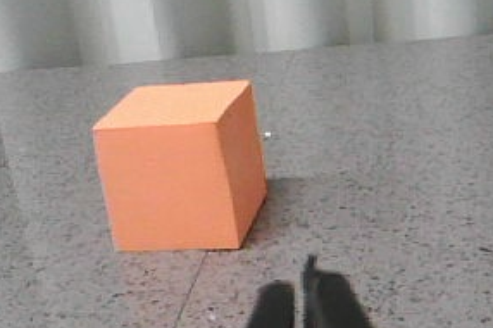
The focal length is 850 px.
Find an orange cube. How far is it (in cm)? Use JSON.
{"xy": [178, 166], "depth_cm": 37.6}
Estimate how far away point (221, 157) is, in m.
0.372
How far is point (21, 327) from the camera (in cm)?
34.2
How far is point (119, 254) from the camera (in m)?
0.394
